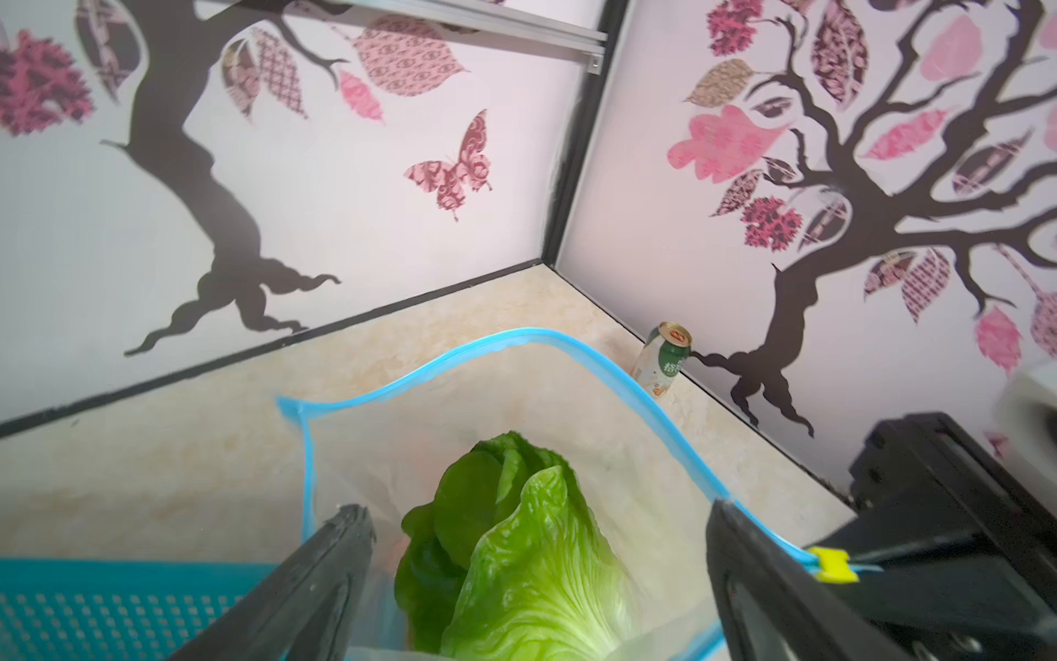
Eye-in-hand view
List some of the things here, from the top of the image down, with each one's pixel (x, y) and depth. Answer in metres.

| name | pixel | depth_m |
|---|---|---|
| green and white can | [667, 346] | 0.562 |
| green lettuce | [508, 558] | 0.175 |

